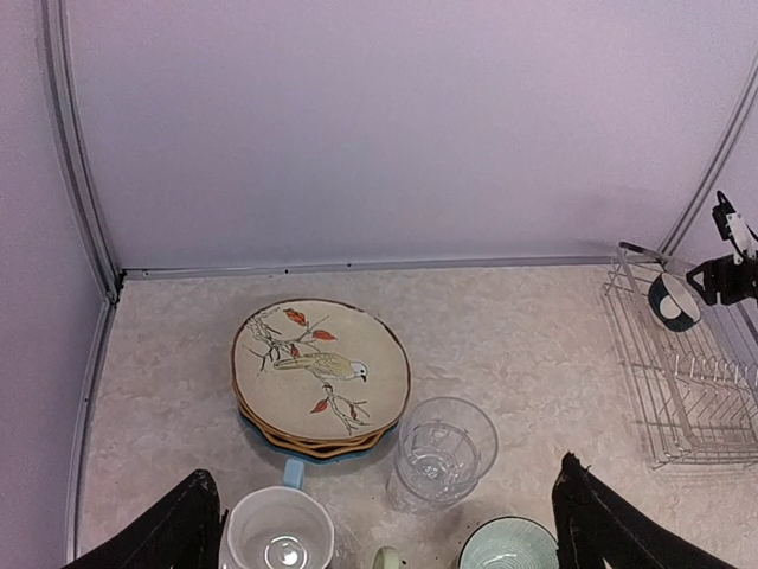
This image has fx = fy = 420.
Say whether the arm needs to shift left or right to align with the teal bowl near (512, 542). Answer: Right
How far does the hand have to reach forward to get level with the teal bowl near (512, 542) (meters)? Answer: 0.142 m
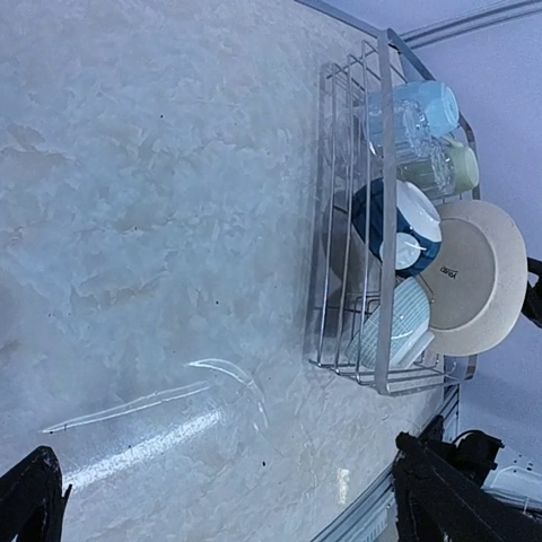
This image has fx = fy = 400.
Say whether the arm needs to shift left or right to align with the rack near (351, 285). Answer: Right
How far does the hand have to reach forward to get level with the rack near (351, 285) (meters)? Answer: 0.355 m
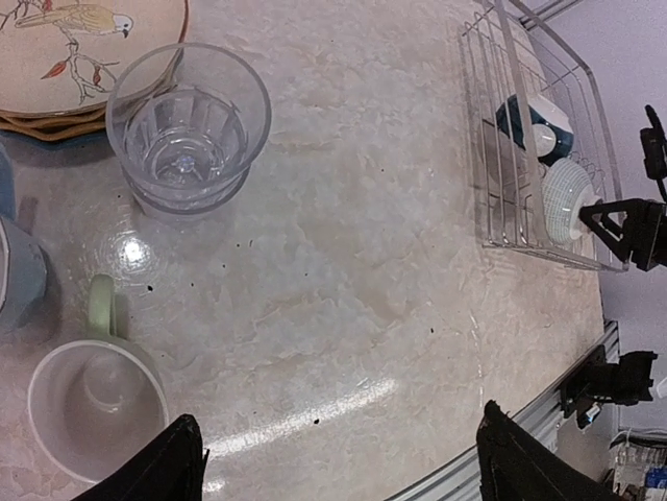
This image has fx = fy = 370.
Say whether the arm needs to shift left or right to align with the blue mug near (22, 258). Answer: Left
How far does the hand have to reach forward to get level with the blue mug near (22, 258) (meters)? Answer: 0.073 m
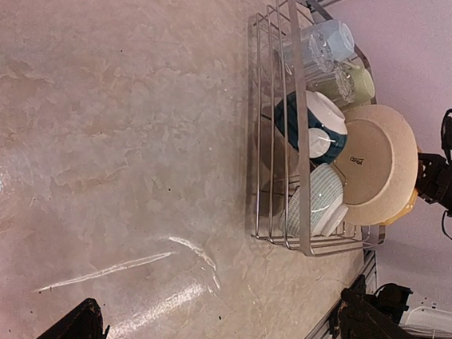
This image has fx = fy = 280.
Say whether the arm needs to shift left or right to align with the cream plate near (378, 160). Answer: Right
How far does the hand have to reach forward to get level with the cream plate near (378, 160) (meters)? Answer: 0.275 m
